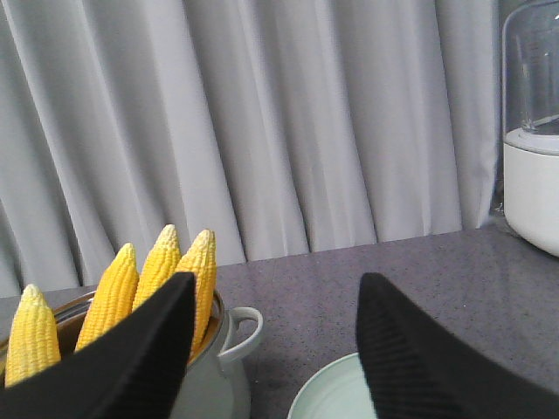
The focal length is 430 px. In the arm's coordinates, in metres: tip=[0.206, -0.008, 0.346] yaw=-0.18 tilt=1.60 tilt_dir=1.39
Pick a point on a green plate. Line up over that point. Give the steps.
Green plate: pixel (334, 393)
Where the gripper would land: below the image
Offset right in the image ≈ 0.018 m
Offset up in the image ≈ 0.259 m
Image right, in the arm's axes = (cos(yaw), sin(yaw)) = (cos(-0.18), sin(-0.18)) = (0.984, -0.179)
Image up, in the arm's axes = (-sin(yaw), cos(yaw)) = (0.179, 0.984)
Move = offset right · image right + offset up · image up = 0.018 · (0.984, -0.179) + 0.259 · (0.179, 0.984) = (0.064, 0.252) m
Goal = tip + move = (0.206, -0.008) + (0.064, 0.252) = (0.270, 0.244) m
Length of the move = √(0.064² + 0.252²) = 0.260 m
Lined up before the move (within 0.02 m)? 0.260 ≥ 0.02, so no
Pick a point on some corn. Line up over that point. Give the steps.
Corn: pixel (33, 351)
Where the gripper would land: below the image
Offset right in the image ≈ -0.262 m
Offset up in the image ≈ 0.243 m
Image right, in the arm's axes = (cos(yaw), sin(yaw)) = (cos(-0.18), sin(-0.18)) = (0.984, -0.179)
Image up, in the arm's axes = (-sin(yaw), cos(yaw)) = (0.179, 0.984)
Move = offset right · image right + offset up · image up = -0.262 · (0.984, -0.179) + 0.243 · (0.179, 0.984) = (-0.214, 0.286) m
Goal = tip + move = (0.206, -0.008) + (-0.214, 0.286) = (-0.008, 0.278) m
Length of the move = √((-0.214)² + 0.286²) = 0.357 m
Lined up before the move (within 0.02 m)? 0.357 ≥ 0.02, so no
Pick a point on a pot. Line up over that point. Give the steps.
Pot: pixel (214, 392)
Where the gripper would land: below the image
Offset right in the image ≈ -0.085 m
Offset up in the image ≈ 0.191 m
Image right, in the arm's axes = (cos(yaw), sin(yaw)) = (cos(-0.18), sin(-0.18)) = (0.984, -0.179)
Image up, in the arm's axes = (-sin(yaw), cos(yaw)) = (0.179, 0.984)
Move = offset right · image right + offset up · image up = -0.085 · (0.984, -0.179) + 0.191 · (0.179, 0.984) = (-0.049, 0.203) m
Goal = tip + move = (0.206, -0.008) + (-0.049, 0.203) = (0.157, 0.195) m
Length of the move = √((-0.049)² + 0.203²) = 0.209 m
Lined up before the move (within 0.02 m)? 0.209 ≥ 0.02, so no
